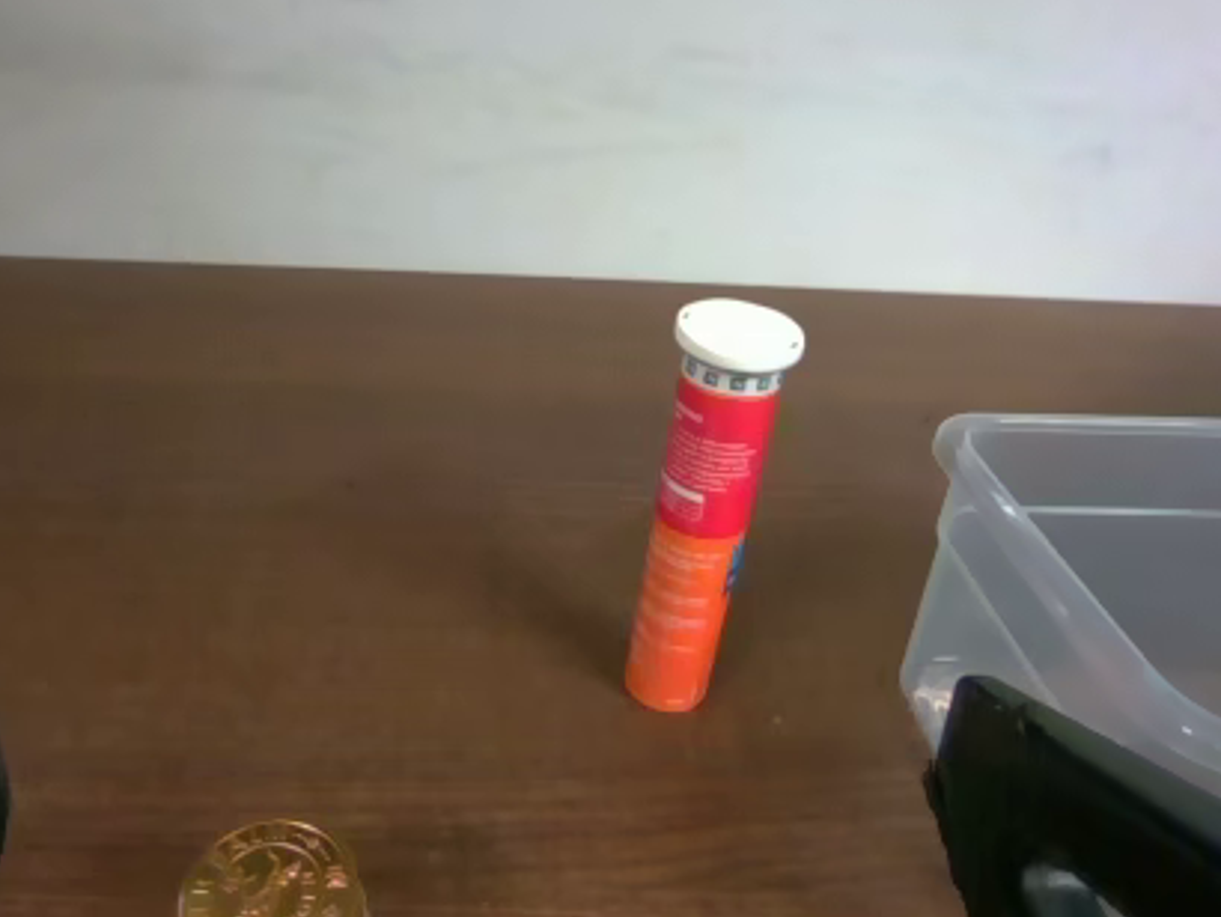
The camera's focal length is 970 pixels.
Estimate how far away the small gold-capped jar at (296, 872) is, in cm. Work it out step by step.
True span ≈ 4.5 cm
Edge pixels: (189, 872), (355, 872)
Span in pixels = 355 − 189 = 166 px
Depth = focal length × true span ÷ span in pixels = 970 × 4.5 ÷ 166 = 26.3 cm
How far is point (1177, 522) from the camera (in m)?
0.313
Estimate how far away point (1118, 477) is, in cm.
30.4
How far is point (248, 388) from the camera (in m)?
0.489
